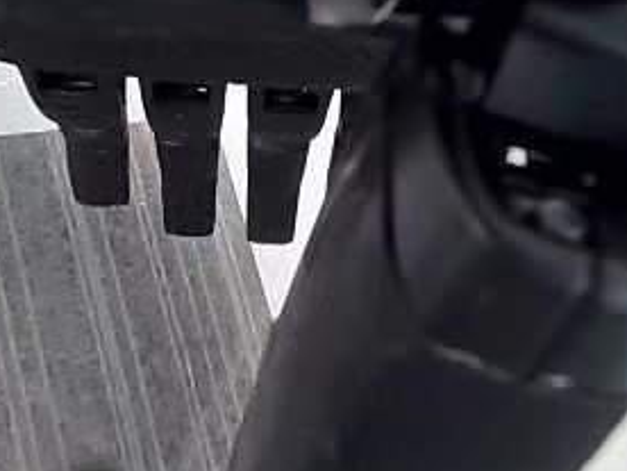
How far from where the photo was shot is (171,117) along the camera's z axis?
10.9cm

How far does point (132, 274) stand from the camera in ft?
2.151

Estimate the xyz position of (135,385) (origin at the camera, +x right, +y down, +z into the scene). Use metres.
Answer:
(-0.164, 0.137, 0.626)

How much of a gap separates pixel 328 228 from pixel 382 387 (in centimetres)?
1.4

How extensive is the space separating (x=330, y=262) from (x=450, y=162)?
0.57 inches

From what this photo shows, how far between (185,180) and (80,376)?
0.506 metres

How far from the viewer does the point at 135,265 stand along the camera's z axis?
65.9 centimetres

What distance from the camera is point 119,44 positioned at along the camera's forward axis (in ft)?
0.236

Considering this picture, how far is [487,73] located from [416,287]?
1.6 centimetres

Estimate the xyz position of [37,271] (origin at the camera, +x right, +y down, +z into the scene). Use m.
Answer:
(-0.255, 0.033, 0.626)

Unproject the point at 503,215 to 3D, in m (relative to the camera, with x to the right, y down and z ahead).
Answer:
(0.013, -0.001, 0.048)

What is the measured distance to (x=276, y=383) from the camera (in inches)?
2.43

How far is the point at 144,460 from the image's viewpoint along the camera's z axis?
0.610 meters

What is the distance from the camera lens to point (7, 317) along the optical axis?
1.992ft

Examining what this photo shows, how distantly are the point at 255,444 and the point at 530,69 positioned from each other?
40 millimetres

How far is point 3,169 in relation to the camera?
2.113 ft

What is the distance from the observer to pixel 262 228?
155 millimetres
